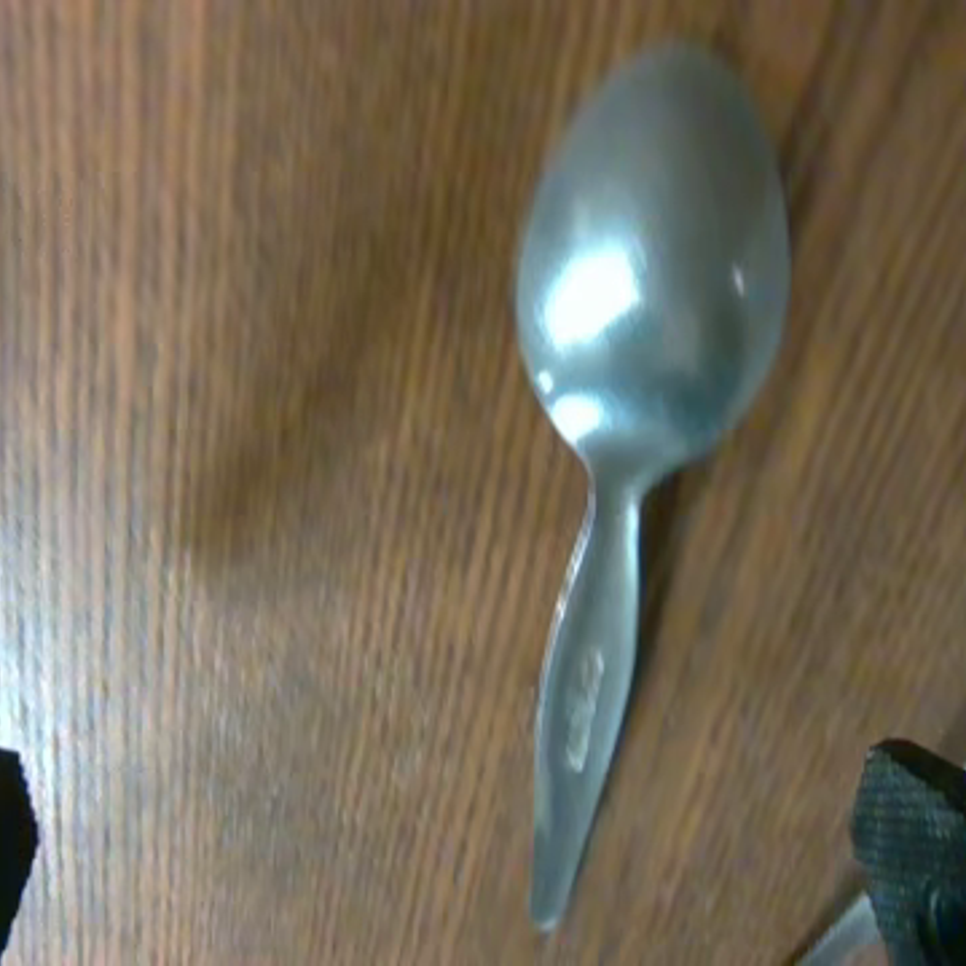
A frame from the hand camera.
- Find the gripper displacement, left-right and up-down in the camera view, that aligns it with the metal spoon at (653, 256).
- right by 2.3 centimetres; up by 5.3 centimetres
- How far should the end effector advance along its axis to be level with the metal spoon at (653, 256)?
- 2.6 centimetres
